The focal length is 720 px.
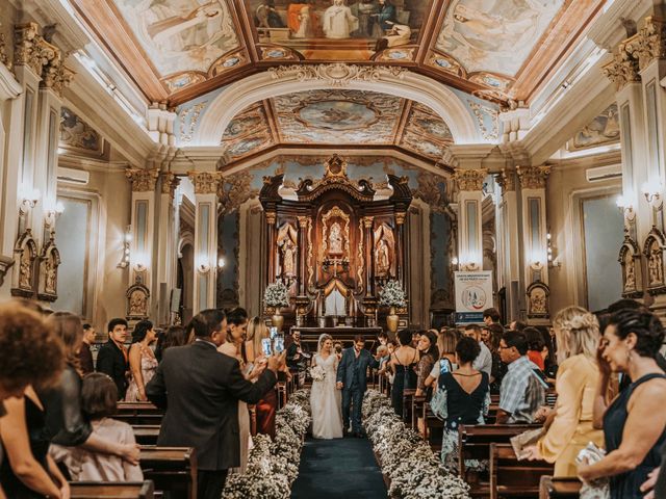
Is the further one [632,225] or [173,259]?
[173,259]

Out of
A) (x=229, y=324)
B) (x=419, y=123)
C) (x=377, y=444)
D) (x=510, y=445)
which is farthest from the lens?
(x=419, y=123)

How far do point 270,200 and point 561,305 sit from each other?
32.3 feet

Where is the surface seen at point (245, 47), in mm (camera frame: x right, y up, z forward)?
(-1759, 4049, 14344)

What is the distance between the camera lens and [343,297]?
21.3 meters

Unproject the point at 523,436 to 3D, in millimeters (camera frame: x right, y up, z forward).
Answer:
(1014, -992, 3807)

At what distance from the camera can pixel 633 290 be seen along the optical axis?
8.89 metres

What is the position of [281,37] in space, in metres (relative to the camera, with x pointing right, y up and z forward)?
(-1.00, 4.13, 13.97)

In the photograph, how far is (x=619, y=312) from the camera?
2891 mm

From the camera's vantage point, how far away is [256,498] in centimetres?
535

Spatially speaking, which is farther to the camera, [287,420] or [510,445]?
[287,420]

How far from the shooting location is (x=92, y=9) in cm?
1128

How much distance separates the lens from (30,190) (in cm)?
907

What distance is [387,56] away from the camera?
588 inches

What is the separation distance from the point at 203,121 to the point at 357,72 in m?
3.60

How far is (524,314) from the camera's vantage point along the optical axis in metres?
14.6

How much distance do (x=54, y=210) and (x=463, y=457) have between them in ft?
22.7

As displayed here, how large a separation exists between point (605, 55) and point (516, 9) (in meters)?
1.96

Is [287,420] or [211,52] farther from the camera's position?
[211,52]

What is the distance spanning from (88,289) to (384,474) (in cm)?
916

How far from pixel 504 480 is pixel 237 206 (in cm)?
1892

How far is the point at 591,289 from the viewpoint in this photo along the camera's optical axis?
48.4 feet

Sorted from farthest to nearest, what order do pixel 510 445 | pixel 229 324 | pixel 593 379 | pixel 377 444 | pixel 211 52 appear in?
pixel 211 52 → pixel 377 444 → pixel 229 324 → pixel 510 445 → pixel 593 379
